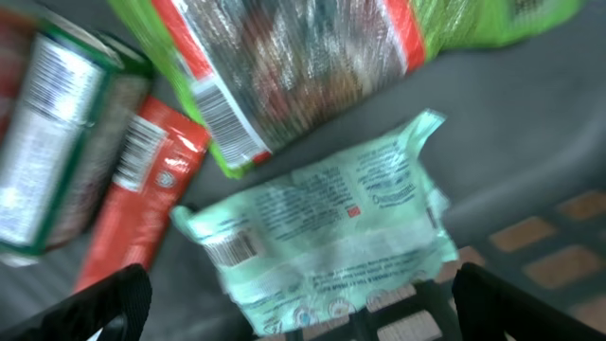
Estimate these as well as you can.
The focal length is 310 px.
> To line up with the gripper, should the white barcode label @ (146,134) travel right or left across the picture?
Right
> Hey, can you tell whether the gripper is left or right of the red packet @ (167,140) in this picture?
Right
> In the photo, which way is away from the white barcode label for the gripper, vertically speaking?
Down
